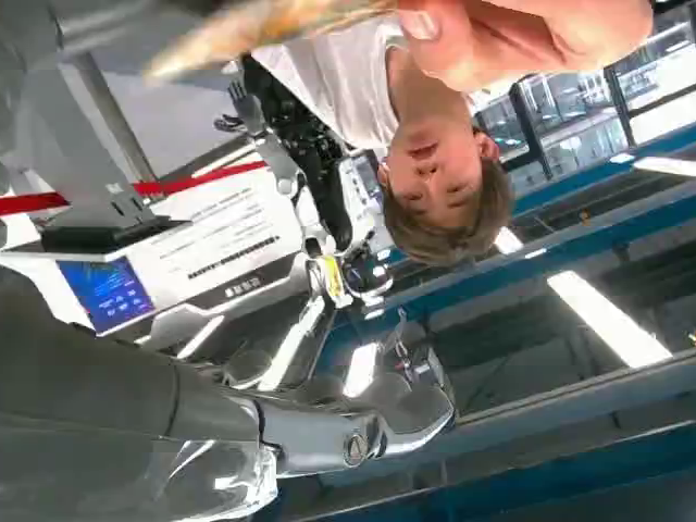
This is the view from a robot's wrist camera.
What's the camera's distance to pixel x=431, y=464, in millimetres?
2583 millimetres
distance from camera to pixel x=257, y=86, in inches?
76.2 inches
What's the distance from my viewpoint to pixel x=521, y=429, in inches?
97.5 inches
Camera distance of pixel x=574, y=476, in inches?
85.2 inches
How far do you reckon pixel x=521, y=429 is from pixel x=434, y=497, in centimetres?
58.3 centimetres
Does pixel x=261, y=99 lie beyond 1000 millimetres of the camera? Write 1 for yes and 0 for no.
1
